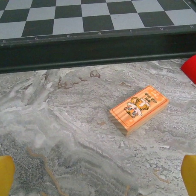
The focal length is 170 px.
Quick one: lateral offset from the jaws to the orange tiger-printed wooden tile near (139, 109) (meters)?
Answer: Right 0.044 meters
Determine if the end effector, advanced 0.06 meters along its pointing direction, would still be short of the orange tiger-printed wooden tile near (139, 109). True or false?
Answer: True
